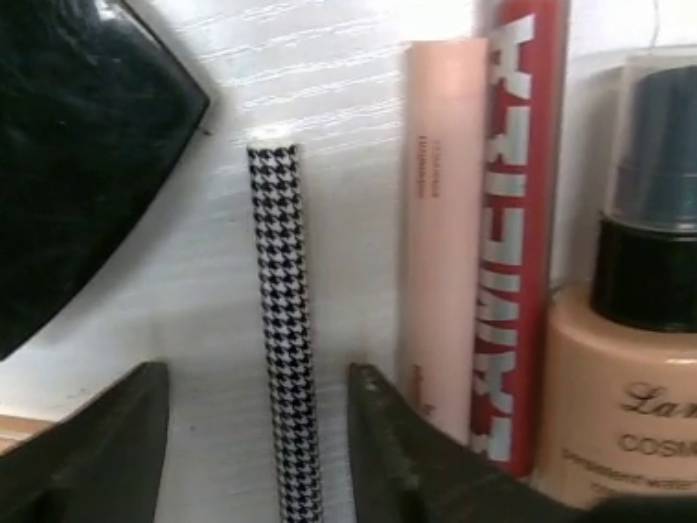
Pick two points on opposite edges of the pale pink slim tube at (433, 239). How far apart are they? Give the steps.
Physical size ≈ 1.3 cm
Endpoints: (406, 238), (478, 241)
Apparent size = √((478 - 406)² + (241 - 238)²) = 72 px
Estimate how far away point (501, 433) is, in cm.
13.2
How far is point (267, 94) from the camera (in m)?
0.13
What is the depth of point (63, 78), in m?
0.11
